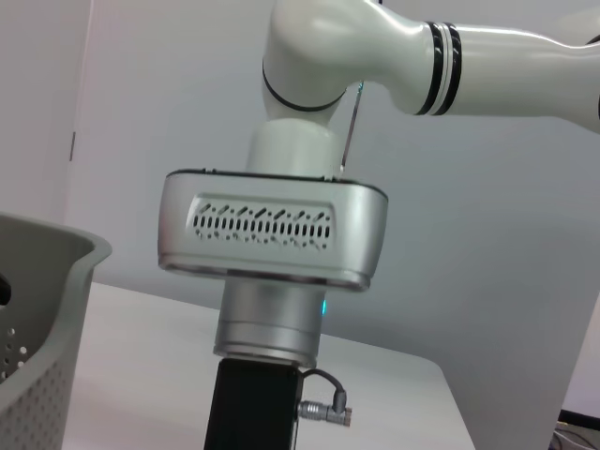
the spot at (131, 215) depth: 0.866 metres
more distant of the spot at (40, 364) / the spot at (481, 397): The spot at (481, 397)
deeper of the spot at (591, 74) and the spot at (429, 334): The spot at (429, 334)
